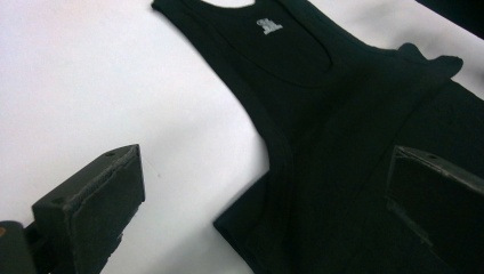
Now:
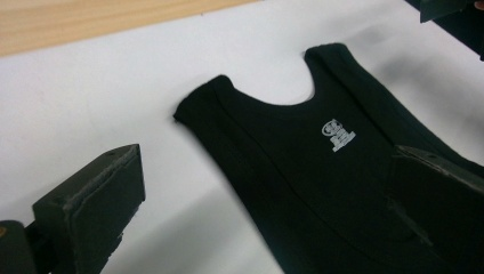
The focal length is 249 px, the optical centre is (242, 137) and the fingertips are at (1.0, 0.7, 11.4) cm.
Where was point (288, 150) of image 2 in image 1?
[231, 29]
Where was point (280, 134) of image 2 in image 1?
[226, 21]
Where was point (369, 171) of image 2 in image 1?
[290, 45]
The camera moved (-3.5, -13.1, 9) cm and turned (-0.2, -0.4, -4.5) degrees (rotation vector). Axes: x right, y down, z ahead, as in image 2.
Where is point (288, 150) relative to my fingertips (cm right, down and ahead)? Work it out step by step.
Same point in image 1: (231, 29)
Lens distortion: small
With the camera's turn undone = (231, 29) rotated by (0.2, 0.4, 4.5) degrees = (241, 28)
Shift in y = 28 - 150 = -122 px
Pixels from centre = 28 - 137 = -109 px
Depth = (focal length · move down - pixels from centre · move ahead) / shift = (249 · (-13.1) - (-109) · 9) / (-122) = (-3261.9 - (-981)) / (-122) = -2280.9 / (-122) = 18.7 cm
Right of the camera = (x - centre x) · depth / focal length = (288 - 242) · 18.7 / 249 = 3.5 cm
Down from the camera = (y - centre y) · depth / focal length = (150 - 137) · 18.7 / 249 = 1.0 cm
From the fingertips = (right, down, depth) - fingertips = (3.5, 1.0, 18.7) - (1.0, 0.7, 11.4) = (2.5, 0.3, 7.3) cm
Between the fingers? no
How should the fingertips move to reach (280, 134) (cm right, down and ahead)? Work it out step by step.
Same point in image 1: (226, 21)
Lens distortion: small
With the camera's turn undone = (226, 21) rotated by (0.2, 0.4, 4.5) degrees = (237, 19)
Shift in y = 19 - 134 = -115 px
Pixels from centre = 19 - 137 = -118 px
Depth = (focal length · move down - pixels from centre · move ahead) / shift = (249 · (-13.1) - (-118) · 9) / (-115) = (-3261.9 - (-1062)) / (-115) = -2199.9 / (-115) = 19.1 cm
Right of the camera = (x - centre x) · depth / focal length = (280 - 242) · 19.1 / 249 = 2.9 cm
Down from the camera = (y - centre y) · depth / focal length = (134 - 137) · 19.1 / 249 = -0.2 cm
From the fingertips = (right, down, depth) - fingertips = (2.9, -0.2, 19.1) - (1.0, 0.7, 11.4) = (1.9, -0.9, 7.7) cm
Between the fingers? no
